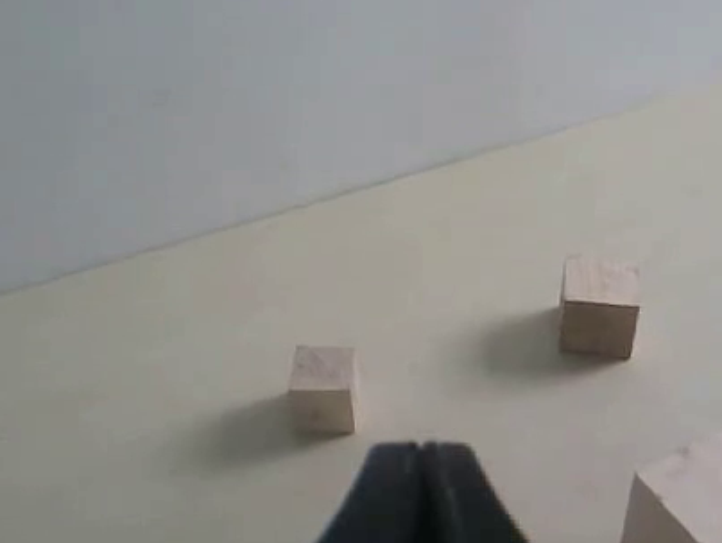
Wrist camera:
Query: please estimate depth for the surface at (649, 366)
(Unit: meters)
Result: 0.585 m.
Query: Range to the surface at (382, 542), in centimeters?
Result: 8.9 cm.
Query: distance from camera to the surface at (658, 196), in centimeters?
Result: 73.3 cm.
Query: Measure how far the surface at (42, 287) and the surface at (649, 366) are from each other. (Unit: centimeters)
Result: 45.5 cm.
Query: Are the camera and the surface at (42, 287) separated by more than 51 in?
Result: No.
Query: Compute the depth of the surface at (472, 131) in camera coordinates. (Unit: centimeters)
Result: 78.7 cm.
